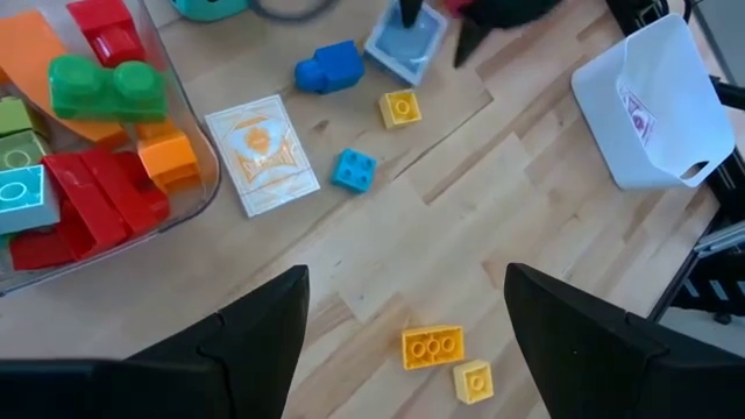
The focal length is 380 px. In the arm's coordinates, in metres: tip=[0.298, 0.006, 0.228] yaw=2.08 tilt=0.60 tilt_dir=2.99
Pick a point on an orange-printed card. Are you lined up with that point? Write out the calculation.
Orange-printed card: at (268, 163)
Where the gripper would land if lowered vertically: (282, 263)
Error right in the image ~ -0.017 m
Error up in the image ~ 0.085 m
Image right, in the arm's axes = (cos(yaw), sin(yaw)) = (cos(2.08), sin(2.08)) = (-0.487, 0.873)
Image up, in the arm's axes = (-sin(yaw), cos(yaw)) = (-0.873, -0.487)
Move = error right * image right + error up * image up = -0.017 * (-0.487, 0.873) + 0.085 * (-0.873, -0.487) = (-0.066, -0.056) m
New position = tip + move = (0.298, 0.006) + (-0.066, -0.056) = (0.232, -0.050) m
Distance to move = sqrt((-0.066)**2 + (-0.056)**2) = 0.087 m
Lined up (within 0.02 m)? 0.087 >= 0.02, so no
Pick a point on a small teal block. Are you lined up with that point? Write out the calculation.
Small teal block: at (353, 175)
Where the gripper would land if lowered vertically: (282, 263)
Error right in the image ~ 0.059 m
Error up in the image ~ 0.081 m
Image right, in the arm's axes = (cos(yaw), sin(yaw)) = (cos(2.08), sin(2.08)) = (-0.487, 0.873)
Image up, in the arm's axes = (-sin(yaw), cos(yaw)) = (-0.873, -0.487)
Move = error right * image right + error up * image up = 0.059 * (-0.487, 0.873) + 0.081 * (-0.873, -0.487) = (-0.099, 0.012) m
New position = tip + move = (0.298, 0.006) + (-0.099, 0.012) = (0.199, 0.018) m
Distance to move = sqrt((-0.099)**2 + 0.012**2) = 0.100 m
Lined up (within 0.02 m)? 0.100 >= 0.02, so no
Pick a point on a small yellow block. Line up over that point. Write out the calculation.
Small yellow block: at (472, 374)
Where the gripper would land if lowered vertically: (282, 263)
Error right in the image ~ 0.186 m
Error up in the image ~ -0.111 m
Image right, in the arm's axes = (cos(yaw), sin(yaw)) = (cos(2.08), sin(2.08)) = (-0.487, 0.873)
Image up, in the arm's axes = (-sin(yaw), cos(yaw)) = (-0.873, -0.487)
Move = error right * image right + error up * image up = 0.186 * (-0.487, 0.873) + (-0.111) * (-0.873, -0.487) = (0.006, 0.216) m
New position = tip + move = (0.298, 0.006) + (0.006, 0.216) = (0.304, 0.222) m
Distance to move = sqrt(0.006**2 + 0.216**2) = 0.216 m
Lined up to begin with (within 0.02 m)? 0.216 >= 0.02, so no
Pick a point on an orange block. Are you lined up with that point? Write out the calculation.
Orange block: at (29, 40)
Where the gripper would land if lowered vertically: (282, 263)
Error right in the image ~ -0.175 m
Error up in the image ~ 0.150 m
Image right, in the arm's axes = (cos(yaw), sin(yaw)) = (cos(2.08), sin(2.08)) = (-0.487, 0.873)
Image up, in the arm's axes = (-sin(yaw), cos(yaw)) = (-0.873, -0.487)
Move = error right * image right + error up * image up = -0.175 * (-0.487, 0.873) + 0.150 * (-0.873, -0.487) = (-0.046, -0.226) m
New position = tip + move = (0.298, 0.006) + (-0.046, -0.226) = (0.252, -0.220) m
Distance to move = sqrt((-0.046)**2 + (-0.226)**2) = 0.231 m
Lined up (within 0.02 m)? 0.231 >= 0.02, so no
